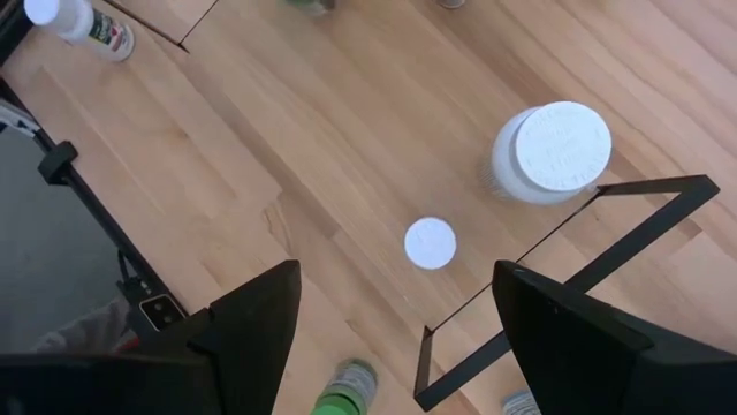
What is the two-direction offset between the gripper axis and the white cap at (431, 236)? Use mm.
right: 37 mm, down: 60 mm

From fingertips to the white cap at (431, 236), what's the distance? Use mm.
173 mm

